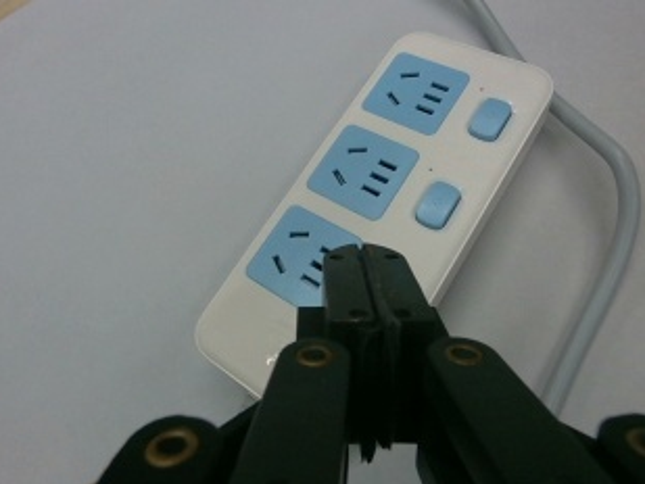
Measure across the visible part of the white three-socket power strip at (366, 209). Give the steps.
Real size ≈ 7.2 cm
Endpoints: (306, 167), (457, 273)
Size in the image = sqrt((457 - 306)^2 + (273 - 167)^2) = 184 px
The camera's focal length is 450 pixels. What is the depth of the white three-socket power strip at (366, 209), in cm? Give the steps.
Depth = focal length * real size / size in the image = 450 * 7.2 / 184 = 17.6 cm
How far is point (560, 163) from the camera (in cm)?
19.6
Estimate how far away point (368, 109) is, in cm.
18.9
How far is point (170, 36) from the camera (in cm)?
27.6
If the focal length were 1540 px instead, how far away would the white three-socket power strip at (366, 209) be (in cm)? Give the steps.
Depth = focal length * real size / size in the image = 1540 * 7.2 / 184 = 60.3 cm
